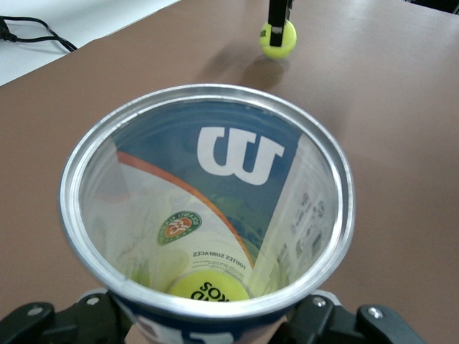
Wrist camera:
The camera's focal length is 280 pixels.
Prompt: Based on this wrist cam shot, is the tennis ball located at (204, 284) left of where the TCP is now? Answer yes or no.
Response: yes

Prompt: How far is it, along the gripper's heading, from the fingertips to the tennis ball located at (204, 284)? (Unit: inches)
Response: 1.9 in

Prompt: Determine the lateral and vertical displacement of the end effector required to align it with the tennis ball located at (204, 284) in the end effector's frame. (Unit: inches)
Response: left 0.4 in / down 1.1 in

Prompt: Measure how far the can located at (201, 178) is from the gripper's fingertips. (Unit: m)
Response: 0.061 m

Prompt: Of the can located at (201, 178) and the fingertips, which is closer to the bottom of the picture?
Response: the fingertips

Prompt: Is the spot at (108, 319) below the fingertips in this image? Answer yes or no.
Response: yes

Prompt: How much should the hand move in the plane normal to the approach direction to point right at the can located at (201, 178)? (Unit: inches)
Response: left 0.3 in / up 2.3 in

